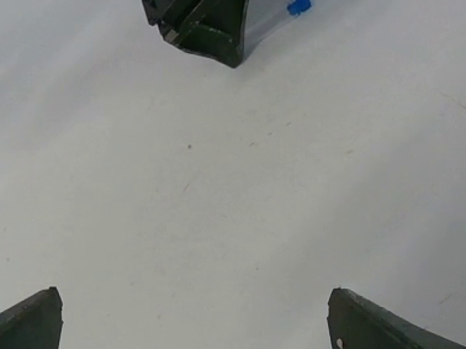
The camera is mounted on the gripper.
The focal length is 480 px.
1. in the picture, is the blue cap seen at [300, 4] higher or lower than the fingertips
higher
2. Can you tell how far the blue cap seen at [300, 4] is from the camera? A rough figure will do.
~39 cm
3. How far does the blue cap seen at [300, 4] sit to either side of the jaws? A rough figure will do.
8 cm to the right
